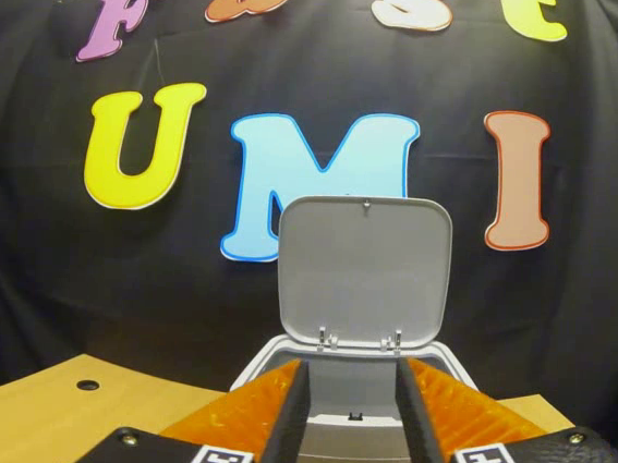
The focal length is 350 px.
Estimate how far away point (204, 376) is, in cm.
61.7
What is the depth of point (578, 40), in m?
0.618
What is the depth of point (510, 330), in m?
0.621
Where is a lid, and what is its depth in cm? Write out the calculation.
Position in the image: (365, 245)
Edges: (278, 270), (448, 276)
Size in the image = √((448 − 278)² + (276 − 270)²) = 170 px
True size ≈ 19.2 cm
Distance from the camera = focal length × true size / size in the image = 350 × 19.2 / 170 = 39.5 cm
